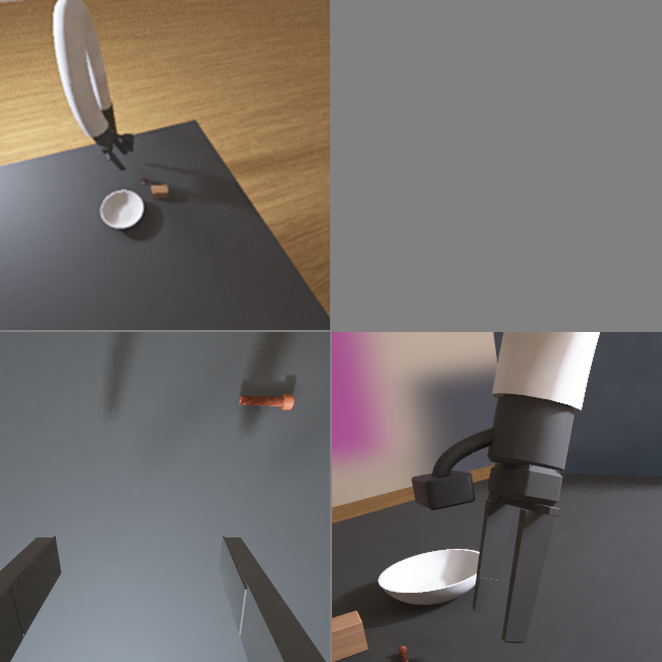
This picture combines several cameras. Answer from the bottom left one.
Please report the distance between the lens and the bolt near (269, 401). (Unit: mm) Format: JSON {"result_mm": 142}
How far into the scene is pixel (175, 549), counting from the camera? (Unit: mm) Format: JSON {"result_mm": 150}
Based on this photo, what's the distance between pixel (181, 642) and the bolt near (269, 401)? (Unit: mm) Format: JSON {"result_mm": 141}
